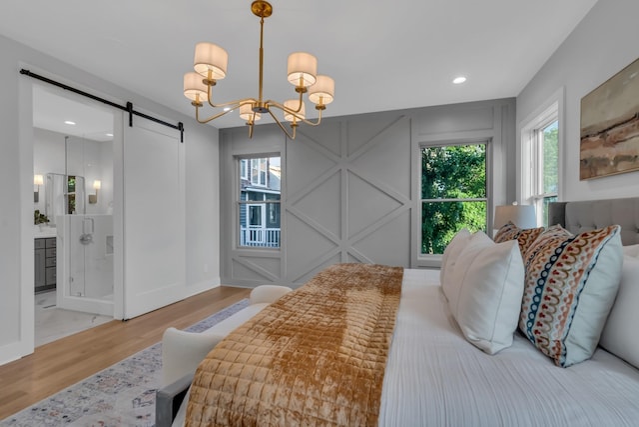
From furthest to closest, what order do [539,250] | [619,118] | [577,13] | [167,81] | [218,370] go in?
[167,81] → [577,13] → [619,118] → [539,250] → [218,370]

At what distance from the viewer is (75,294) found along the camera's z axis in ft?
11.9

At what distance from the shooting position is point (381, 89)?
3229mm

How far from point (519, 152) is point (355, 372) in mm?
3410

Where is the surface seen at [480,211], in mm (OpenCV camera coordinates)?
(2134, -26, 3768)

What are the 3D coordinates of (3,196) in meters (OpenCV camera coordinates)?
(-2.52, -0.14, 2.27)

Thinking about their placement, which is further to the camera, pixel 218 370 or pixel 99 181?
pixel 99 181

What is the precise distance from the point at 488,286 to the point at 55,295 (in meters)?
5.55

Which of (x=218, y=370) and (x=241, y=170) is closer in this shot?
(x=218, y=370)

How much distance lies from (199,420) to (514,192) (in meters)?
3.87

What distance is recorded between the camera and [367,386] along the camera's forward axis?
0.85 m

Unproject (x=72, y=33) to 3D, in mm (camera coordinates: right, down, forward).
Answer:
(-1958, -1424, 2256)

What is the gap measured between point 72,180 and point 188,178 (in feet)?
8.72

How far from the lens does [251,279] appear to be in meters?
4.64

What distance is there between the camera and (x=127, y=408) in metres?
1.75

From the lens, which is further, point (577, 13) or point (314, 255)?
point (314, 255)

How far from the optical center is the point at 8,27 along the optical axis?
2186 millimetres

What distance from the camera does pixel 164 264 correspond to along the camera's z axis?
3.72 meters

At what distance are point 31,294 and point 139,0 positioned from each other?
8.27 ft

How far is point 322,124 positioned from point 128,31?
2515 millimetres

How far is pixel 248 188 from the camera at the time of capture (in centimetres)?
491

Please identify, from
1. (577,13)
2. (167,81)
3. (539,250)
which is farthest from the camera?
(167,81)

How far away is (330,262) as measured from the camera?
13.8 feet
